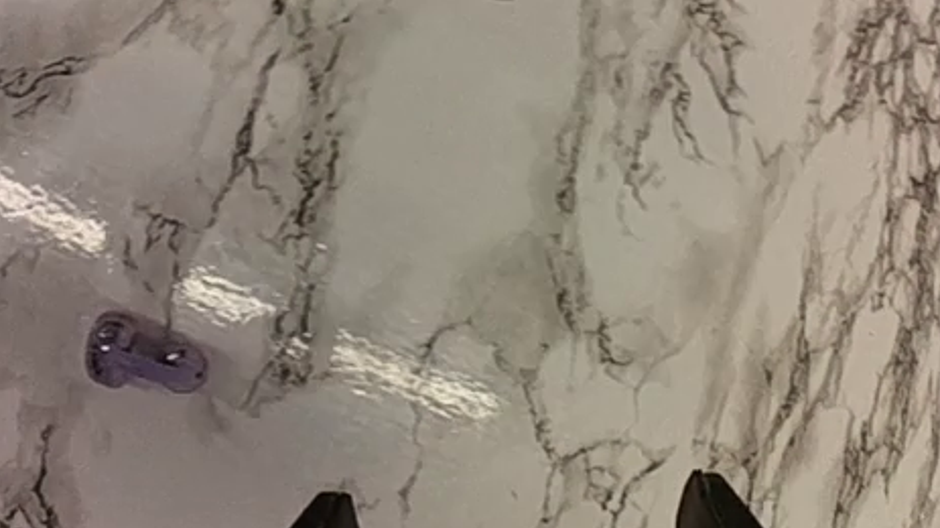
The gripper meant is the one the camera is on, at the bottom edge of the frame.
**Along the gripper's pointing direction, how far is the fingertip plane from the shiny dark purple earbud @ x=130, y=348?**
5.5 cm

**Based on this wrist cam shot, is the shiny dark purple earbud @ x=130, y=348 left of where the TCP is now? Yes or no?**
yes

